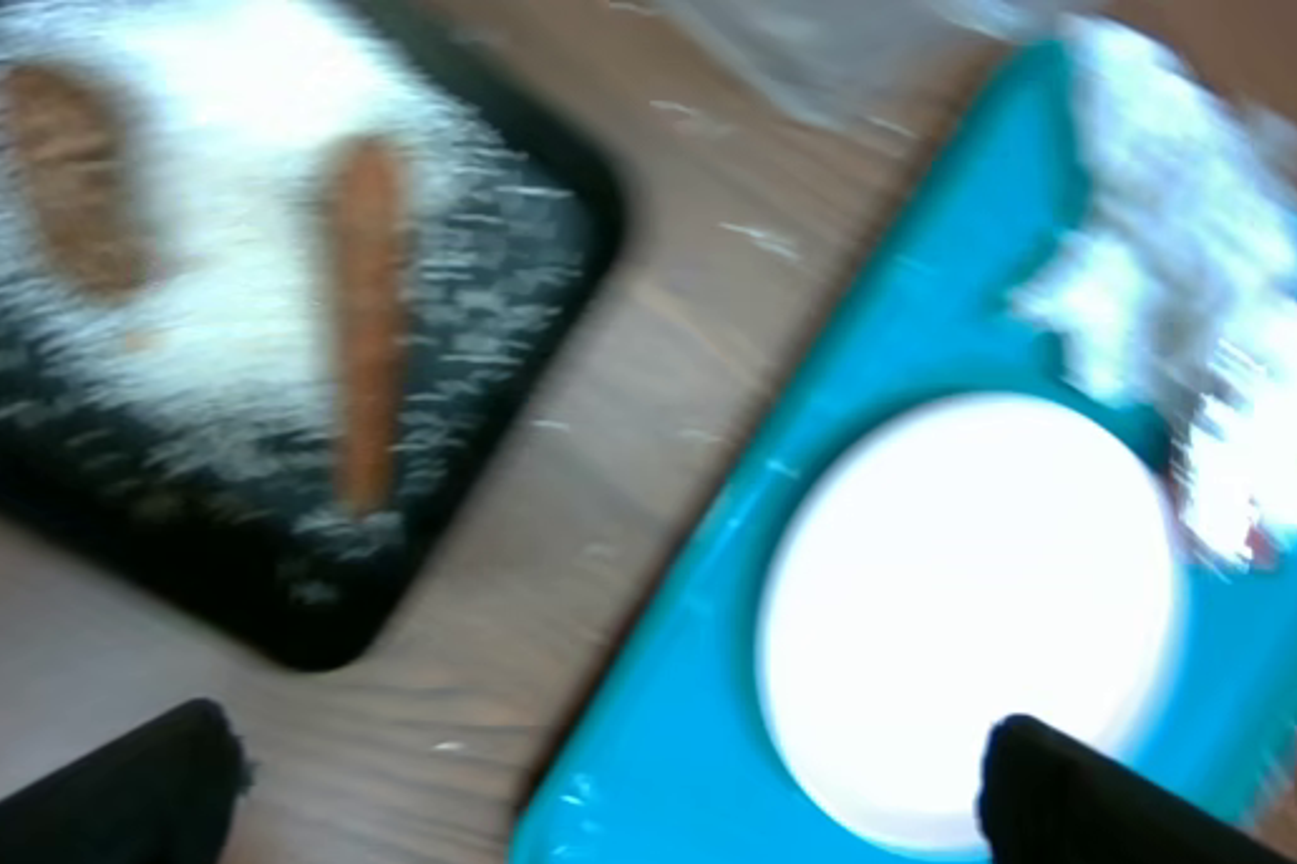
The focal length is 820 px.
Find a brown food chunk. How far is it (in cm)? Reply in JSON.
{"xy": [64, 122], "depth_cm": 22.5}
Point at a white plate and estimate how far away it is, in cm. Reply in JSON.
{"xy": [970, 605], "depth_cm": 33.9}
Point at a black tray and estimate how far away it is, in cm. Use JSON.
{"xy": [41, 454], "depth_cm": 25.6}
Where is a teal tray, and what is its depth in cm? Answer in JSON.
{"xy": [673, 819], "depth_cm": 32.8}
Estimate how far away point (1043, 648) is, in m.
0.349
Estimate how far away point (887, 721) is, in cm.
33.9
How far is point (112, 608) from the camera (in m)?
0.270
